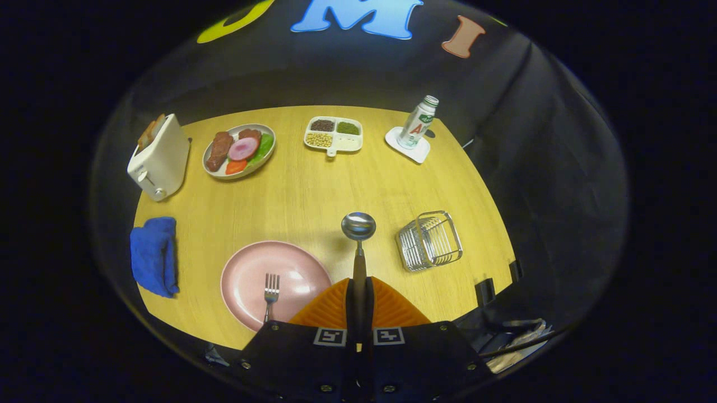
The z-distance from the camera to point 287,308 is 248 mm.
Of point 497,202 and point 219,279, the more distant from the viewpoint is point 497,202.
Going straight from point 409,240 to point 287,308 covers 263 mm.
